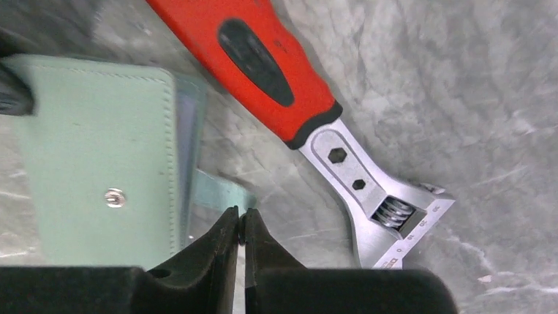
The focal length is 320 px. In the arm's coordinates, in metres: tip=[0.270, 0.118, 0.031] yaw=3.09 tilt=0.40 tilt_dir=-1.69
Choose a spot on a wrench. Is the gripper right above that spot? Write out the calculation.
Wrench: pixel (231, 32)
Where the gripper would land: (241, 192)
Gap right in the picture ≈ -0.002 m
Gap up in the picture ≈ 0.078 m
Picture right, in the arm's axes = (cos(yaw), sin(yaw)) = (cos(3.09), sin(3.09)) = (-0.999, 0.052)
Picture up, in the arm's axes = (-sin(yaw), cos(yaw)) = (-0.052, -0.999)
Move = gap right × picture right + gap up × picture up = -0.002 × (-0.999, 0.052) + 0.078 × (-0.052, -0.999) = (-0.002, -0.078) m
Target = tip + move = (0.270, 0.118) + (-0.002, -0.078) = (0.268, 0.040) m
Length of the move = √((-0.002)² + (-0.078)²) = 0.078 m
Lined up (within 0.02 m)? 0.078 ≥ 0.02, so no
